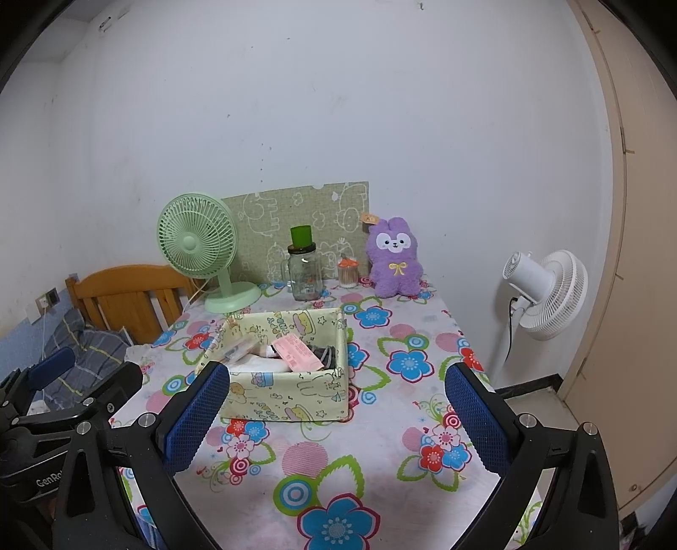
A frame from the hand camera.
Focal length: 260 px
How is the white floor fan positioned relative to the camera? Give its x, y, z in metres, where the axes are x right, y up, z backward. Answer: (0.611, 0.008, -0.556)
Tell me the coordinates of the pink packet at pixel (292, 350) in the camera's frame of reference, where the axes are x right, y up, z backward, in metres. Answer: (-0.064, -0.088, -0.369)
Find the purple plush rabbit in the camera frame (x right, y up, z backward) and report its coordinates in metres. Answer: (0.141, 0.119, -0.649)
